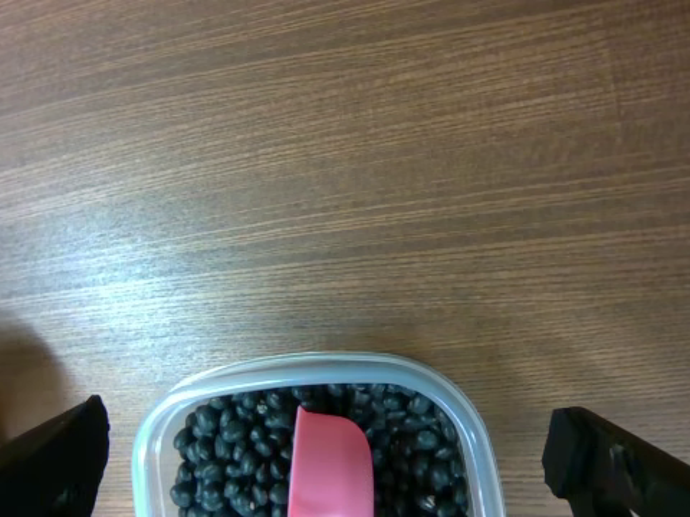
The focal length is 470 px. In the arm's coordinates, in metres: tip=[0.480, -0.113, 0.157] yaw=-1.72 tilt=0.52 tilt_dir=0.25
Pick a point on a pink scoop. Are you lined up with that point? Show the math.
Pink scoop: at (331, 493)
Where the gripper would land: (387, 354)
Gap right in the image ≈ -0.021 m
Gap up in the image ≈ -0.056 m
Image right, in the arm's axes = (cos(yaw), sin(yaw)) = (cos(-1.72), sin(-1.72)) = (-0.149, -0.989)
Image up, in the arm's axes = (-sin(yaw), cos(yaw)) = (0.989, -0.149)
Move = gap right × image right + gap up × image up = -0.021 × (-0.149, -0.989) + (-0.056) × (0.989, -0.149) = (-0.052, 0.029) m
New position = tip + move = (0.480, -0.113) + (-0.052, 0.029) = (0.428, -0.084) m
Distance to move = √((-0.052)² + 0.029²) = 0.060 m
Lined up (within 0.02 m)? 0.060 ≥ 0.02, so no
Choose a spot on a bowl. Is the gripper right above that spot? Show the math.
Bowl: at (318, 366)
Where the gripper would land: (387, 354)
Gap right in the image ≈ -0.028 m
Gap up in the image ≈ -0.006 m
Image right, in the arm's axes = (cos(yaw), sin(yaw)) = (cos(-1.72), sin(-1.72)) = (-0.149, -0.989)
Image up, in the arm's axes = (-sin(yaw), cos(yaw)) = (0.989, -0.149)
Move = gap right × image right + gap up × image up = -0.028 × (-0.149, -0.989) + (-0.006) × (0.989, -0.149) = (-0.002, 0.029) m
New position = tip + move = (0.480, -0.113) + (-0.002, 0.029) = (0.478, -0.084) m
Distance to move = √((-0.002)² + 0.029²) = 0.029 m
Lined up (within 0.02 m)? 0.029 ≥ 0.02, so no
